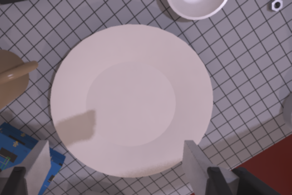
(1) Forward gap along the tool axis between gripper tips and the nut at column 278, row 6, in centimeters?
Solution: 16.5
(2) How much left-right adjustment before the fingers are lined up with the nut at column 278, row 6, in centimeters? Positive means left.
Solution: -20.6
